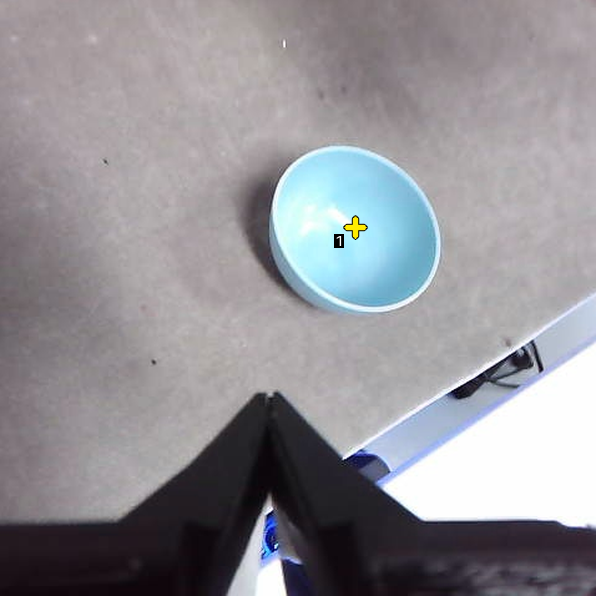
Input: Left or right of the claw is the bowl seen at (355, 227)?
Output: right
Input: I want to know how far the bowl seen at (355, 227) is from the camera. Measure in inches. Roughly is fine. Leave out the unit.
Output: 17
